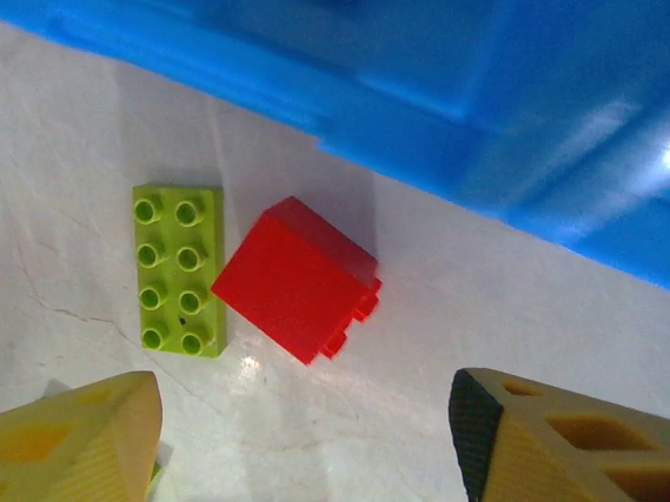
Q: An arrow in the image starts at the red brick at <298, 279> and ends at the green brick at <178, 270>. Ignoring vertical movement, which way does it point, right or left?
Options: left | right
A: left
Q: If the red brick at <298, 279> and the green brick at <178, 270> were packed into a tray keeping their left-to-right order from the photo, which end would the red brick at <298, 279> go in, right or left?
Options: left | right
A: right
